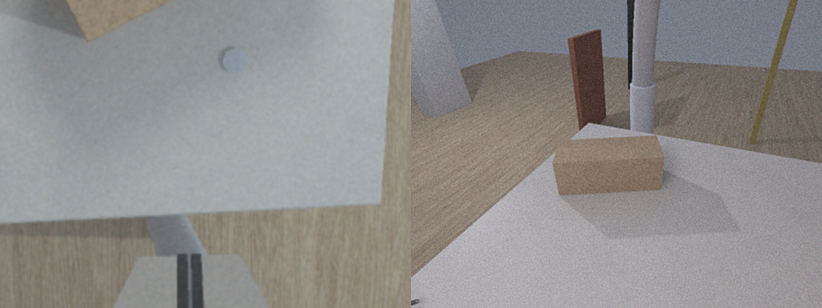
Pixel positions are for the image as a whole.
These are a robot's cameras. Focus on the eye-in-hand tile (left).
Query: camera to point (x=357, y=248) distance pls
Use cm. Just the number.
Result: 150
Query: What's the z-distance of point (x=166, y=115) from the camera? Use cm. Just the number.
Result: 43
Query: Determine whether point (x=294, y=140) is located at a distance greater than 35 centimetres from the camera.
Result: yes
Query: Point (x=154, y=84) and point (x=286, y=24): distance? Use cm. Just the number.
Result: 11
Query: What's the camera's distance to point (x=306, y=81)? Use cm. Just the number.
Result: 45
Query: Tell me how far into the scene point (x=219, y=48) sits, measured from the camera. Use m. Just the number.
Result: 0.43
